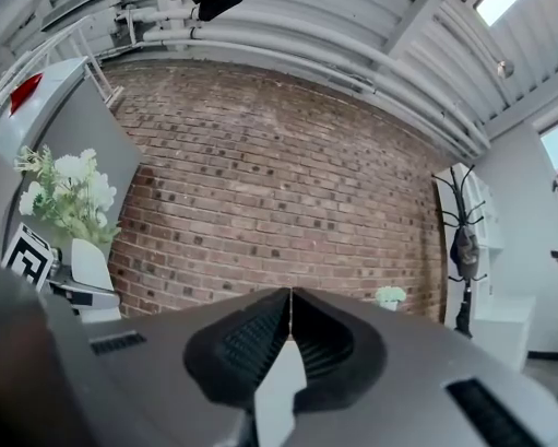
The actual distance between the point at (x=349, y=163) and the point at (x=378, y=97) is close to 97.4 centimeters.
Measured point to point, the point at (x=310, y=218) and the point at (x=435, y=126) are 179.1 centimeters apart.
The camera is separated from the point at (x=349, y=163) by 95.6 centimeters.
